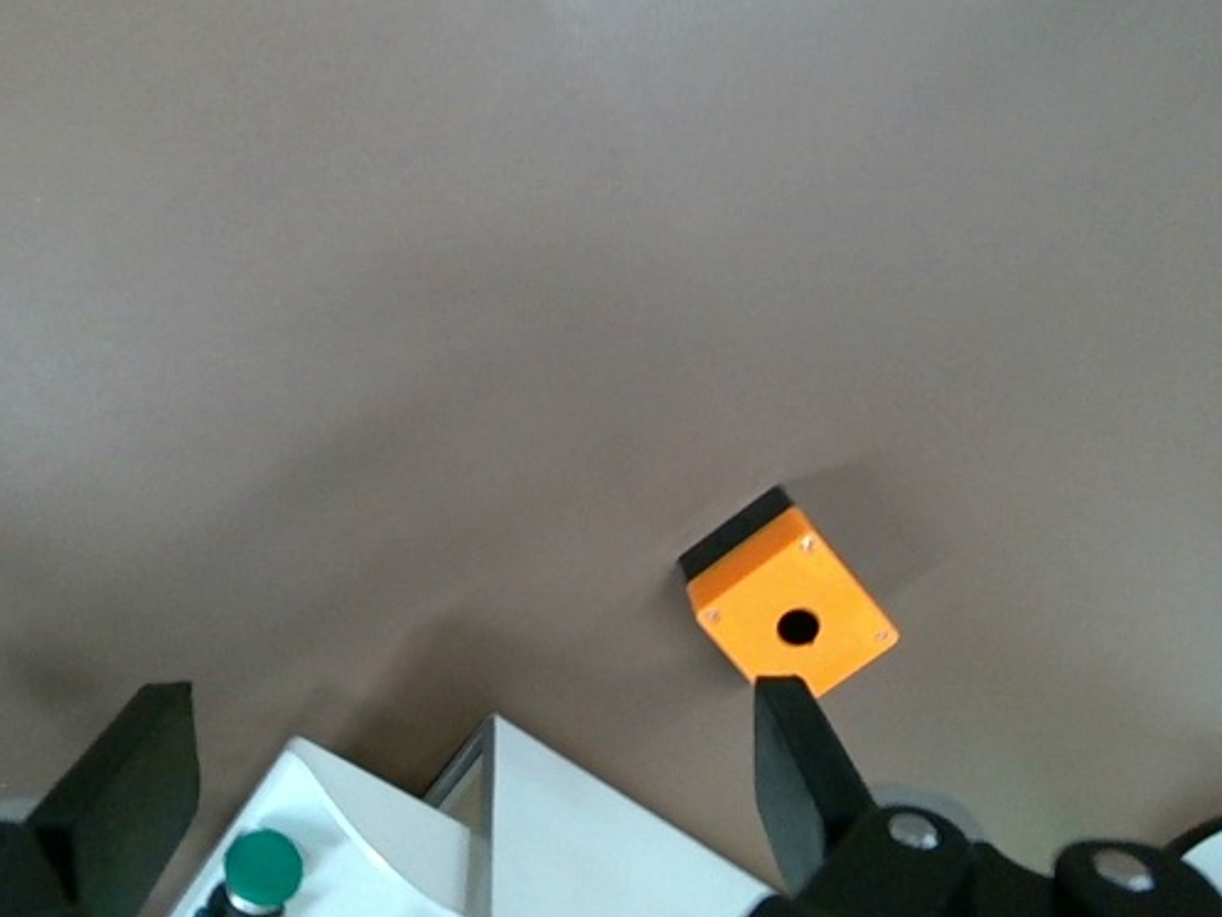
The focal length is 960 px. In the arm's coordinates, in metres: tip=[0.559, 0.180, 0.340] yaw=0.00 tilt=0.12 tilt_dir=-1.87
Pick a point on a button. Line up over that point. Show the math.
Button: at (256, 878)
Going straight down, the gripper lands at: (531, 317)
Error right in the image ~ -0.138 m
Error up in the image ~ -0.269 m
Image right, in the arm's axes = (cos(yaw), sin(yaw)) = (cos(0.00), sin(0.00)) = (1.000, 0.000)
Image up, in the arm's axes = (-sin(yaw), cos(yaw)) = (0.000, 1.000)
Move = error right * image right + error up * image up = -0.138 * (1.000, 0.000) + (-0.269) * (0.000, 1.000) = (-0.138, -0.269) m
Goal = tip + move = (0.559, 0.180) + (-0.138, -0.269) = (0.421, -0.089) m
Distance to move = sqrt((-0.138)**2 + (-0.269)**2) = 0.302 m
Already lined up (within 0.02 m)? 0.302 >= 0.02, so no
